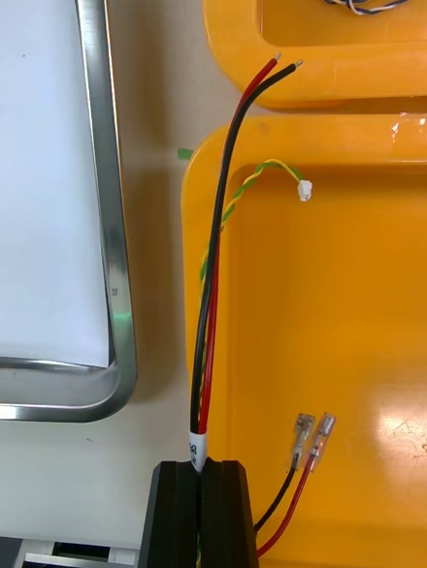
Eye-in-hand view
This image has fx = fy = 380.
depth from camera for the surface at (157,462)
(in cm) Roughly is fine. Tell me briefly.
The surface at (157,462) sits 26 cm from the camera.

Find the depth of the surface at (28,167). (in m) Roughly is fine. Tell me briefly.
The distance between the lens and the surface at (28,167) is 0.20 m.

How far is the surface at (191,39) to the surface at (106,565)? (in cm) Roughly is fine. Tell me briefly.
A string stretched from the surface at (191,39) to the surface at (106,565) would measure 63 cm.

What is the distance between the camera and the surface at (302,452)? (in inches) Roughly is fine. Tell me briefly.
The estimated depth of the surface at (302,452) from the camera is 9 in.

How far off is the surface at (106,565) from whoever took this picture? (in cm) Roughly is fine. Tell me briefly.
The range from the camera to the surface at (106,565) is 53 cm.

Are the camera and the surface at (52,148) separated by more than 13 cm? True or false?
True.

